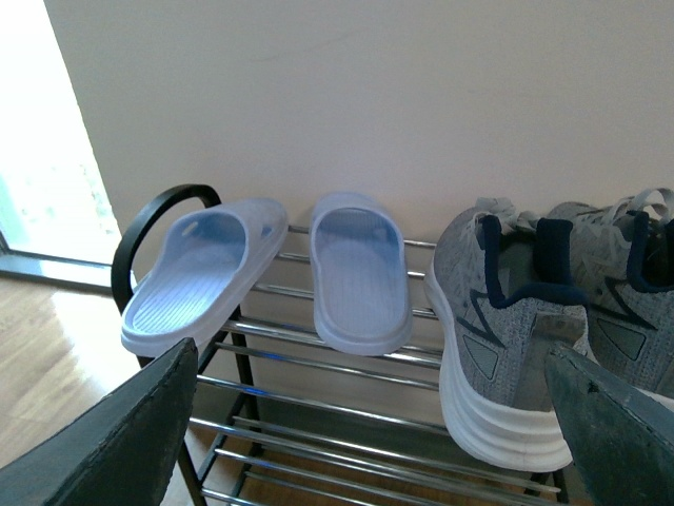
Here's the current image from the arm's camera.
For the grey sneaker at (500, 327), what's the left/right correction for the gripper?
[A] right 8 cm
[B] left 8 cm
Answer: [A] right 8 cm
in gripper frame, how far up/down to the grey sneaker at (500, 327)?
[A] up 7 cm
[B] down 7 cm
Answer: [B] down 7 cm
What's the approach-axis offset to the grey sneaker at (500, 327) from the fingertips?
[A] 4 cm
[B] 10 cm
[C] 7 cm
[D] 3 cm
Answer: [B] 10 cm
